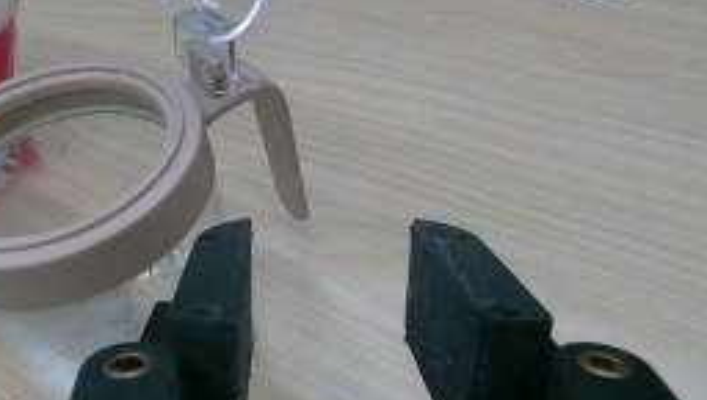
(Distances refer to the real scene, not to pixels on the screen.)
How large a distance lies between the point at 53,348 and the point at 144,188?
4.8 cm

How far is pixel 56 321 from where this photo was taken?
0.431ft

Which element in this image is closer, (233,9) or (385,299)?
(233,9)

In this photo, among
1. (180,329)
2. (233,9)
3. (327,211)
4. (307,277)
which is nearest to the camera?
(180,329)

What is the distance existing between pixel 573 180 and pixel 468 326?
203 mm

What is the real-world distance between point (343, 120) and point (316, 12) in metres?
0.110

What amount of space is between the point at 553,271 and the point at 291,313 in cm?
9.9

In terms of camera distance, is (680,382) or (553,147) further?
(553,147)

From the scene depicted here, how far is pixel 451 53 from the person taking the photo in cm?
33.7

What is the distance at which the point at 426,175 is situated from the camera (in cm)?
27.0

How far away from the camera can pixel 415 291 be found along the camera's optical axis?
0.346 ft

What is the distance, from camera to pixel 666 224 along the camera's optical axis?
247 mm

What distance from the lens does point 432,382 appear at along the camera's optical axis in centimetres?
9.4

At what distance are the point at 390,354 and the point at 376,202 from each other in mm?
73

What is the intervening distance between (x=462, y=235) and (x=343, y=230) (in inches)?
5.86

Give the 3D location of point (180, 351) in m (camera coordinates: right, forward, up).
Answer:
(-0.021, 0.070, -0.018)

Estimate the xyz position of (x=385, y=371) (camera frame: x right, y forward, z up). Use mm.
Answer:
(10, 203, -58)

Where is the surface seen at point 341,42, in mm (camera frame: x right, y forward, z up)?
(-8, 349, 89)

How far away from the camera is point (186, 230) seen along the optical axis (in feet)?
0.466

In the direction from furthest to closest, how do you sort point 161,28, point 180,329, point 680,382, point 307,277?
point 161,28, point 307,277, point 680,382, point 180,329

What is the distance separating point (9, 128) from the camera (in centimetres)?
16.7

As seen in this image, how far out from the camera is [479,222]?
250mm

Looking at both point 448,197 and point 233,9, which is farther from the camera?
point 448,197
